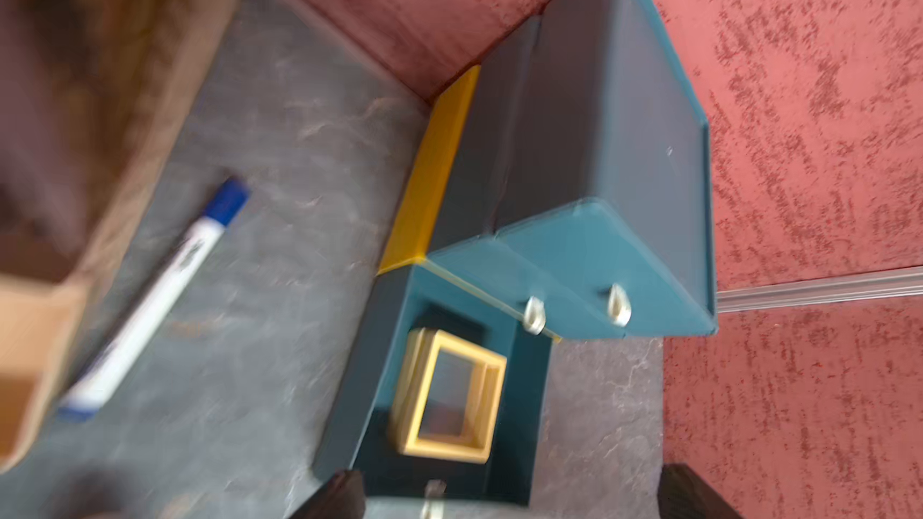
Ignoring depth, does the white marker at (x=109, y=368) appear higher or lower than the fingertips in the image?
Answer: higher
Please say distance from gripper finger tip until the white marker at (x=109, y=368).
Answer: 235 mm
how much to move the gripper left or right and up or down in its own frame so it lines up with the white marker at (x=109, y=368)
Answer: 214 mm to the left, 38 mm down
